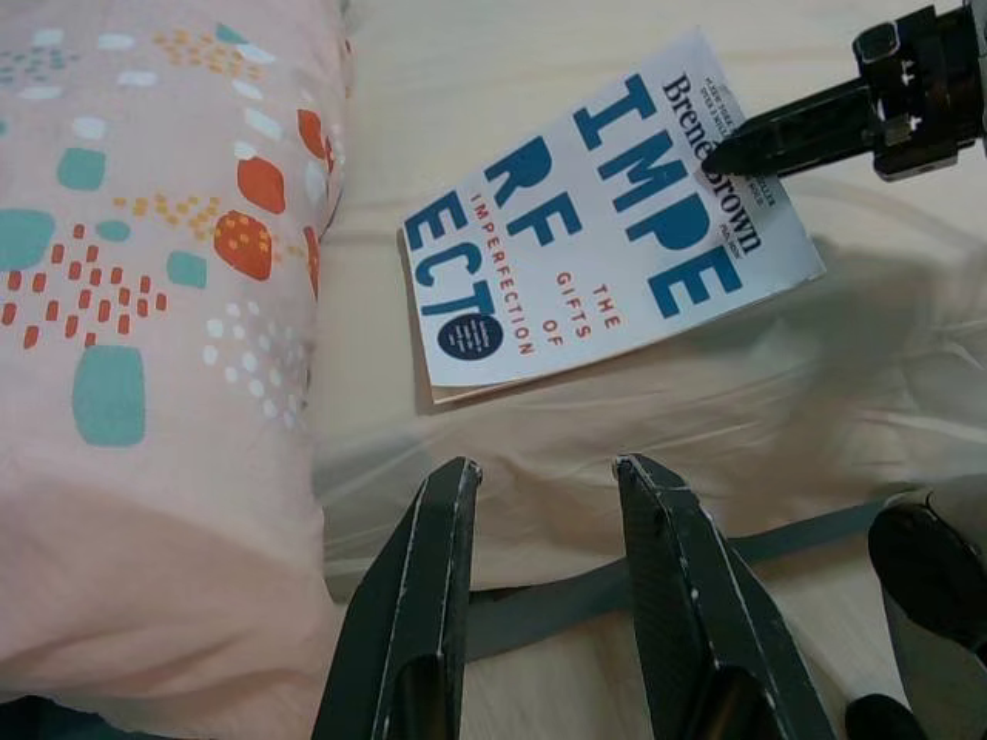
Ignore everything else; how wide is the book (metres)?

0.179

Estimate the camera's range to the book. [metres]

0.341

